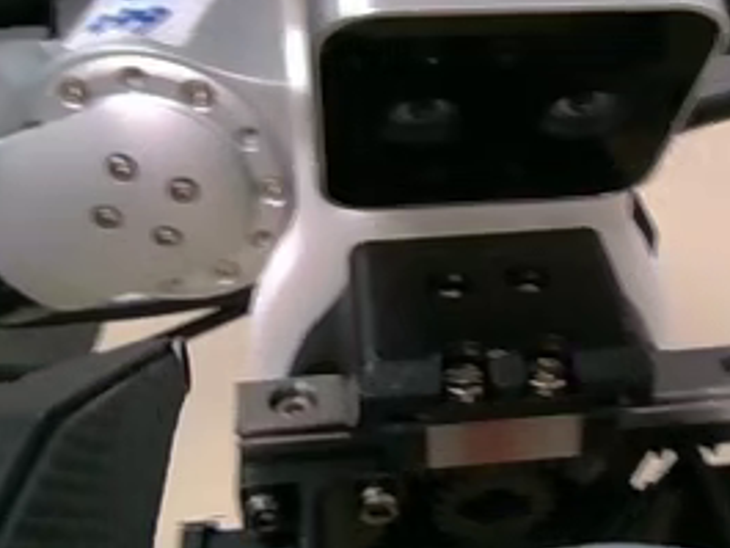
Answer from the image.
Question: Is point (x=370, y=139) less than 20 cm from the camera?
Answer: Yes

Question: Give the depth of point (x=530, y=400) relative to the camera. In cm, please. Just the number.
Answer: 12.8

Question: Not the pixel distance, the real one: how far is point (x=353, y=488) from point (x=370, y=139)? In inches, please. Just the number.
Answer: 1.8

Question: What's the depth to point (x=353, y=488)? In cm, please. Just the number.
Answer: 13.9

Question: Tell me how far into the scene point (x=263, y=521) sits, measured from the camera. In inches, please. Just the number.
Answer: 5.6

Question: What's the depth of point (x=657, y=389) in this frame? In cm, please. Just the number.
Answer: 13.6

